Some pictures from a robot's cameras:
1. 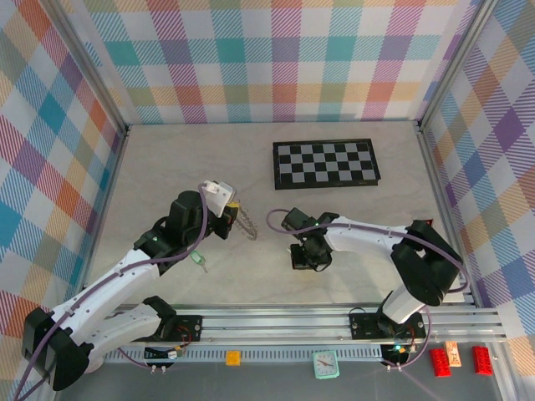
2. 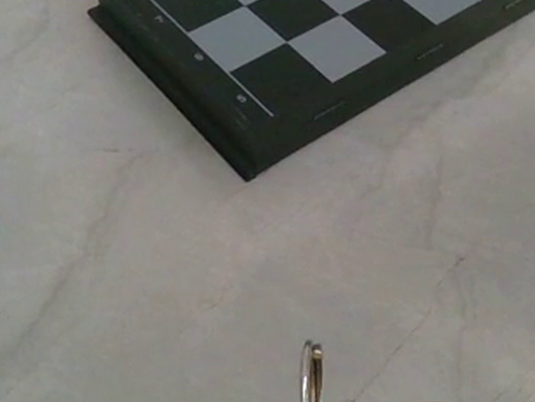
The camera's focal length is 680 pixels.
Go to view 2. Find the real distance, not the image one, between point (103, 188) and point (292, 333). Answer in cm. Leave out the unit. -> 13.3
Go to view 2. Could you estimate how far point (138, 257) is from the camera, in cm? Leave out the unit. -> 34.8
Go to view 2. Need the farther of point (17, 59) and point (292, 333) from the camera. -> point (17, 59)
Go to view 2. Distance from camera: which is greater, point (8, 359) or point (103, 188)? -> point (103, 188)
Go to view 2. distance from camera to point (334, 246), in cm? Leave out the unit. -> 35.0
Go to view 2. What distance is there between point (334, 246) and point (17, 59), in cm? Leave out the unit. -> 23.6
